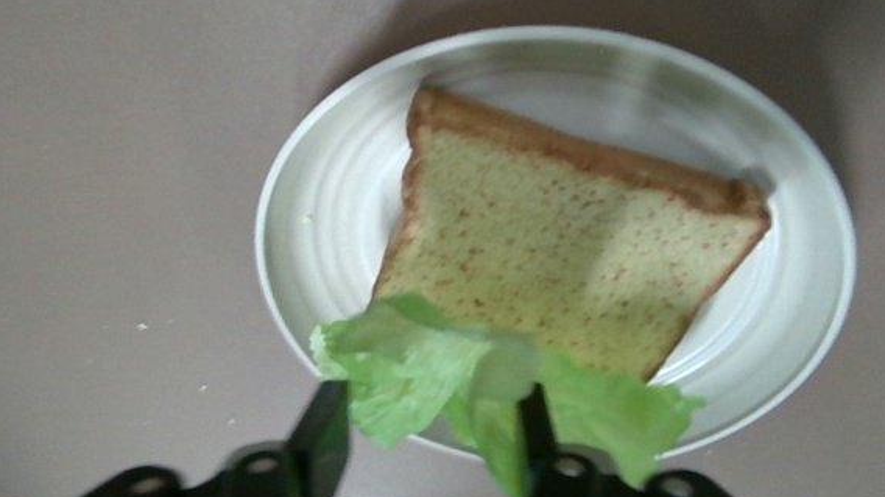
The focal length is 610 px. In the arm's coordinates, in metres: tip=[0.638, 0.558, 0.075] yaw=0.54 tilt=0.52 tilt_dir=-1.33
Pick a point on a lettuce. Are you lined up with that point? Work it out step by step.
Lettuce: pixel (416, 366)
Where the gripper would land: (465, 284)
Offset right in the image: about -0.003 m
Offset up in the image: about 0.024 m, after correcting for the viewing angle (in raw pixels, the point is below the landing spot)
Image right, in the arm's axes = (cos(yaw), sin(yaw)) = (cos(0.54), sin(0.54)) = (0.858, 0.514)
Image up, in the arm's axes = (-sin(yaw), cos(yaw)) = (-0.514, 0.858)
Move = offset right * image right + offset up * image up = -0.003 * (0.858, 0.514) + 0.024 * (-0.514, 0.858) = (-0.015, 0.019) m
New position = tip + move = (0.638, 0.558) + (-0.015, 0.019) = (0.623, 0.577) m
Length of the move = sqrt((-0.015)^2 + 0.019^2) = 0.024 m
Lined up (within 0.02 m)? 0.024 >= 0.02, so no
